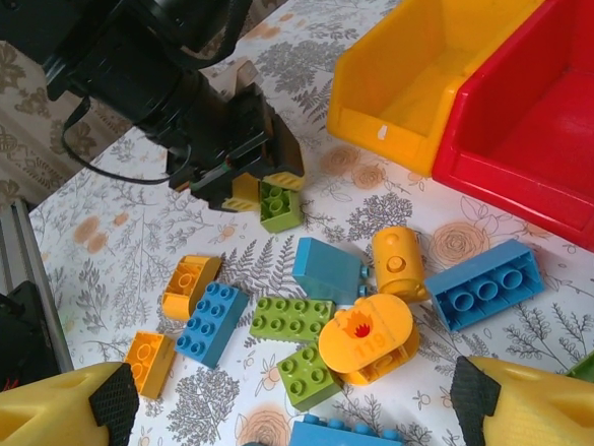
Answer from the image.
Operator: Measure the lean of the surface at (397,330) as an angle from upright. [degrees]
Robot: 90°.
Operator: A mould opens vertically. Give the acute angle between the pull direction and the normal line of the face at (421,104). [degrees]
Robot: 2°.
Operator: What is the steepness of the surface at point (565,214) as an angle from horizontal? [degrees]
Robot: 47°.
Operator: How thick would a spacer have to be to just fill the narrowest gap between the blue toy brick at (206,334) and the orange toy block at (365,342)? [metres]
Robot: 0.088 metres.
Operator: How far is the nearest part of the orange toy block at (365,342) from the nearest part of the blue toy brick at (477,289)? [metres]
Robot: 0.015 metres.
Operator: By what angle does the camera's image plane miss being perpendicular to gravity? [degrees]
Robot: 43°.
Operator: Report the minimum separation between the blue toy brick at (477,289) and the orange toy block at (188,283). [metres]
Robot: 0.184 metres.
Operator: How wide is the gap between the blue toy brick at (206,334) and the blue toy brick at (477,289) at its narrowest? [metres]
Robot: 0.144 metres.
